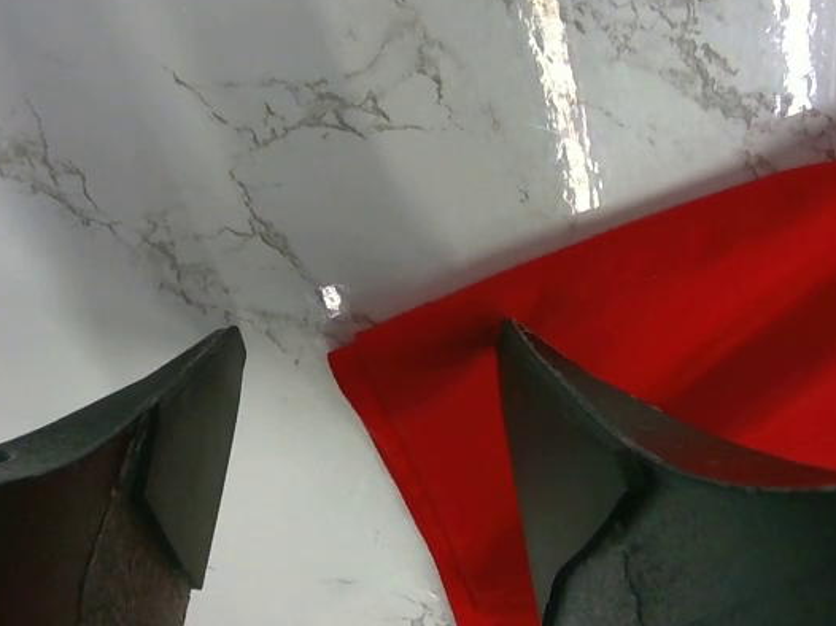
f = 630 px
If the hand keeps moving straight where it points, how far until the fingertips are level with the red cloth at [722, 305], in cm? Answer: 1.0cm from the fingertips.
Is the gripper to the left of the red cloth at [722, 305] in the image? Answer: Yes
